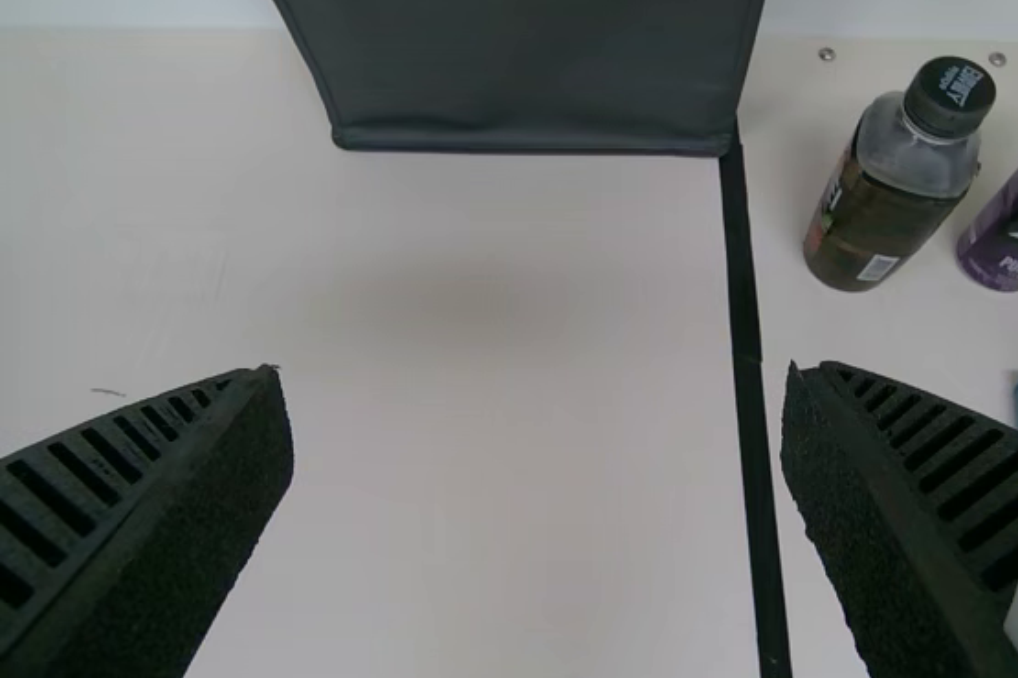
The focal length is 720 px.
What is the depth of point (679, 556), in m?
0.422
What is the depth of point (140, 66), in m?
0.575
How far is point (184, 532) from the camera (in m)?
0.082
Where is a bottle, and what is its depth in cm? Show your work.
Position in the image: (907, 169)
Edges: (848, 147), (958, 202)
Apparent size = √((958 − 848)² + (202 − 147)²) = 123 px
True size ≈ 6.6 cm
Depth = focal length × true size / apparent size = 720 × 6.6 / 123 = 38.6 cm
